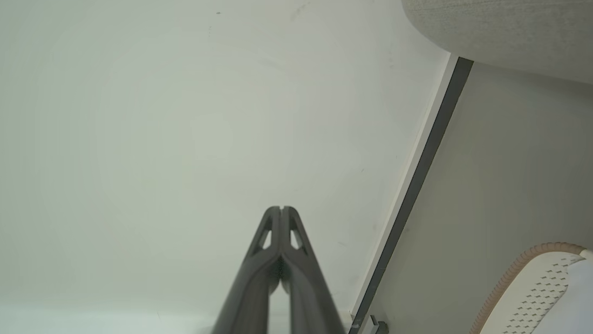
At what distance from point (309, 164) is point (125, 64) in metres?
0.49

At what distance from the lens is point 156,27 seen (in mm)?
564

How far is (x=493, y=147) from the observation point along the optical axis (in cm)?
58.4

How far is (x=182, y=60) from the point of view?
59.7 centimetres

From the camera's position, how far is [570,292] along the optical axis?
1.159 feet

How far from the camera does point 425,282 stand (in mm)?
743

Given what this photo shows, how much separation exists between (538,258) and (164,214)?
83.1cm

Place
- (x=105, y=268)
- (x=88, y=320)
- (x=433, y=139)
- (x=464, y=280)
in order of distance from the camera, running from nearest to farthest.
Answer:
(x=464, y=280) → (x=433, y=139) → (x=105, y=268) → (x=88, y=320)

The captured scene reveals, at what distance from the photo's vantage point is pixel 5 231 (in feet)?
2.38

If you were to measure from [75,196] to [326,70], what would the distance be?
29.94 inches

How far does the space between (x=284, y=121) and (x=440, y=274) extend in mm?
576

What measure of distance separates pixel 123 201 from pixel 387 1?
0.83 m

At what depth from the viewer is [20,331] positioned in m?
0.93

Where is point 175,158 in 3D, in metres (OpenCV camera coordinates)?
(-0.320, -0.023, 0.693)

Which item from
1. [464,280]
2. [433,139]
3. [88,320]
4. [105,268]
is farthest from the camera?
[88,320]

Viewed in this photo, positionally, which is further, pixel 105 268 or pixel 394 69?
pixel 105 268

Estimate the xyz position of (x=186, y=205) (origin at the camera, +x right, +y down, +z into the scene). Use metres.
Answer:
(-0.325, 0.111, 0.759)

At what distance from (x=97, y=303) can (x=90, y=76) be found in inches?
32.78

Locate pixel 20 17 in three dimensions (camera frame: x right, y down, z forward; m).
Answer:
(-0.563, -0.310, 0.516)

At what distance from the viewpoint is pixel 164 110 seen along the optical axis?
637mm

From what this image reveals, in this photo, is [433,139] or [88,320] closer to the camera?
[433,139]

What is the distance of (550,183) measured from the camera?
17.98 inches
